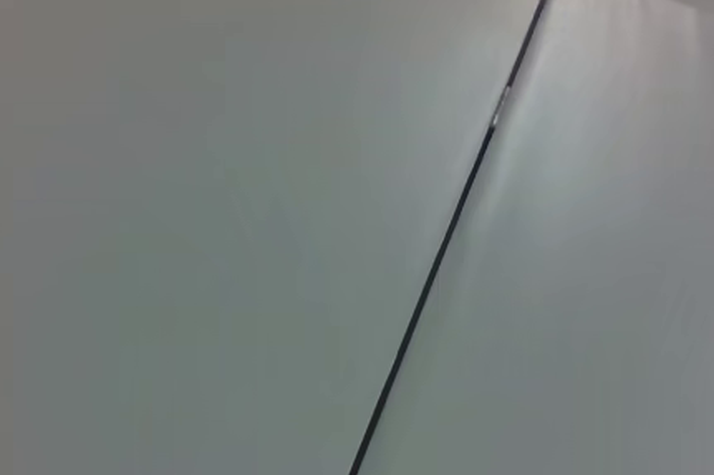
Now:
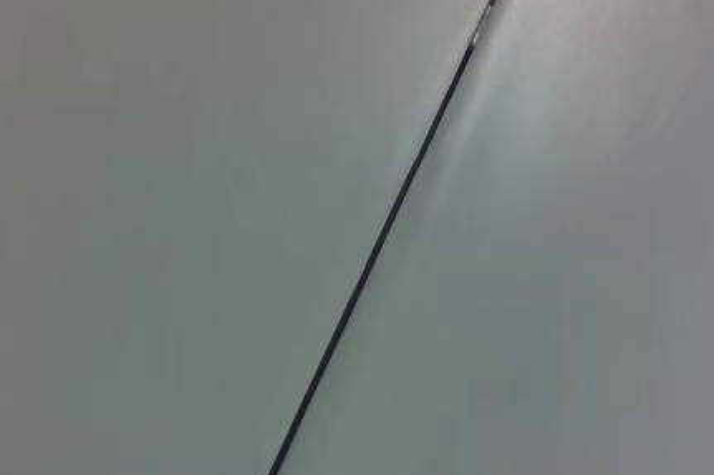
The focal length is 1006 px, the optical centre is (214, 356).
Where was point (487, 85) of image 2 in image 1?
[510, 164]
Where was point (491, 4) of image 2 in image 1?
[509, 85]
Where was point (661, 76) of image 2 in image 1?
[683, 147]
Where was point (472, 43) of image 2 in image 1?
[493, 125]
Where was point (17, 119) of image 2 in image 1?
[53, 220]
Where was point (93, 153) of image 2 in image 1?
[128, 249]
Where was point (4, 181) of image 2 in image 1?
[42, 280]
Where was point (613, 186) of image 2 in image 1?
[642, 258]
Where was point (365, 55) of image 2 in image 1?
[388, 141]
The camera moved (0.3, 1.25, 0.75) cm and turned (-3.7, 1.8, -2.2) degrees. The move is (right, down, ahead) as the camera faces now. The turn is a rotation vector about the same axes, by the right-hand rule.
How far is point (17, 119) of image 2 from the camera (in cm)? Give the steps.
Same point in image 1: (53, 220)
Lens distortion: small
Without the rotation = (53, 220) rotated by (3.7, -1.8, 2.2) degrees = (25, 145)
Disparity in y = 145 − 119 = 26 px
Pixels from centre = 145 − 356 = -211 px
Depth = (focal length × move down − pixels from centre × move ahead) ÷ disparity = (1006 × 1.25 − (-211) × 0.75) ÷ 26 = (1257.5 − (-158.25)) ÷ 26 = 1415.75 ÷ 26 = 54.5 cm
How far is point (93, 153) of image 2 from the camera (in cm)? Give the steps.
Same point in image 1: (128, 249)
Lens distortion: small
Without the rotation = (128, 249) rotated by (3.7, -1.8, 2.2) degrees = (101, 178)
Disparity in y = 178 − 153 = 25 px
Pixels from centre = 178 − 356 = -178 px
Depth = (focal length × move down − pixels from centre × move ahead) ÷ disparity = (1006 × 1.25 − (-178) × 0.75) ÷ 25 = (1257.5 − (-133.5)) ÷ 25 = 1391 ÷ 25 = 55.6 cm
